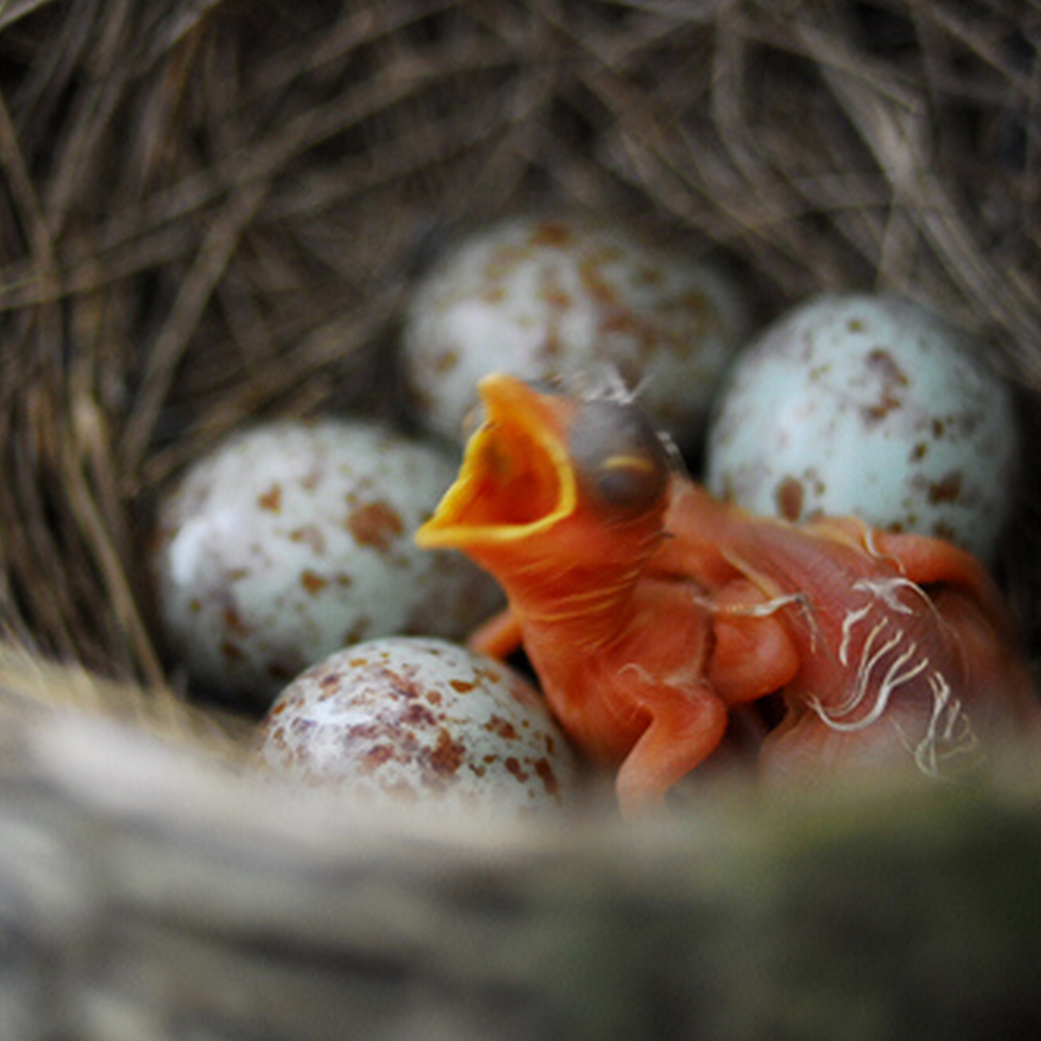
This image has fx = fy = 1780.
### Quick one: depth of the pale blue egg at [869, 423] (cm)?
approximately 12.5 cm

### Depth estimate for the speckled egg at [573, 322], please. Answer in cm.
approximately 13.6 cm

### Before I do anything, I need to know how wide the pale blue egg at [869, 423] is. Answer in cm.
approximately 2.1 cm

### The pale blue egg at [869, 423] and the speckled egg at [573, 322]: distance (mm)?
approximately 25 mm

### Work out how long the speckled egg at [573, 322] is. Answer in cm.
approximately 2.7 cm

